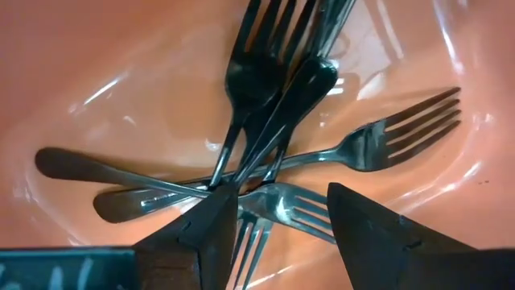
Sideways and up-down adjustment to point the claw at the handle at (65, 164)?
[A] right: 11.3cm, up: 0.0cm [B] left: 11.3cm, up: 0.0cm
B
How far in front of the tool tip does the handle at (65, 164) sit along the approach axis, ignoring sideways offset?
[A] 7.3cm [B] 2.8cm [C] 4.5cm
B
